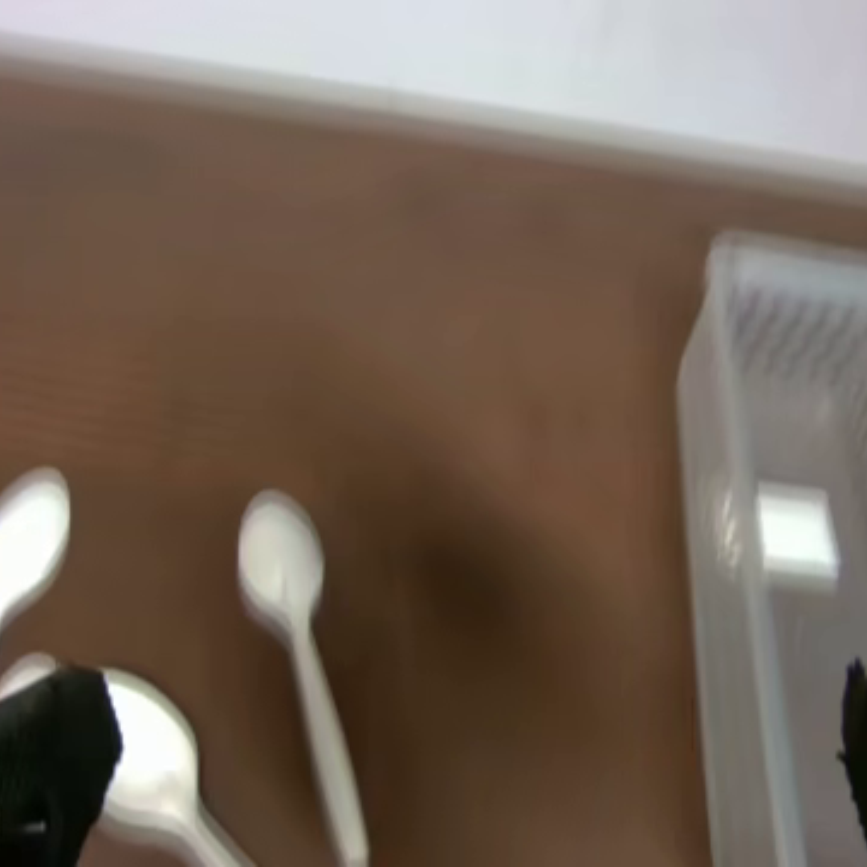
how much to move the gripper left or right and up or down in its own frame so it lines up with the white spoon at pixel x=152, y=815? 0.120 m left and 0.187 m down
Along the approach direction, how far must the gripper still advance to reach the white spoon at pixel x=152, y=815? 0.129 m
